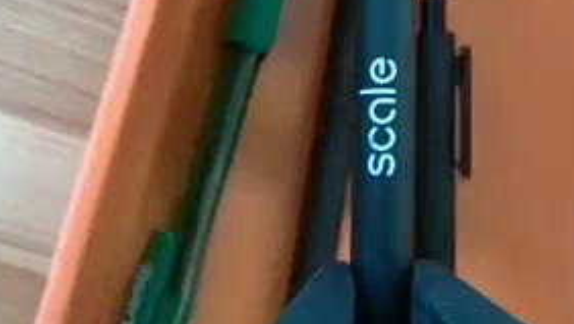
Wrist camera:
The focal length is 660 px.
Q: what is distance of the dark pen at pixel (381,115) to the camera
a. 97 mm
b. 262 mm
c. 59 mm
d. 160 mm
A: a.
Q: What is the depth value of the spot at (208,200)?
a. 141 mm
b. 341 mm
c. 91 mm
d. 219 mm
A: a.
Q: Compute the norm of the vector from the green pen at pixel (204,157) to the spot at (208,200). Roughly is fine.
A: 9 mm
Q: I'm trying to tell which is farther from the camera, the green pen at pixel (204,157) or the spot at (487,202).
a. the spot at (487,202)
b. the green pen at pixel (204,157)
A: a.
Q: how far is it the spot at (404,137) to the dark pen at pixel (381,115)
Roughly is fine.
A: 5 mm
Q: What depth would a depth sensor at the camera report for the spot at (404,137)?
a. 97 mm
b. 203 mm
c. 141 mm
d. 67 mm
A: a.
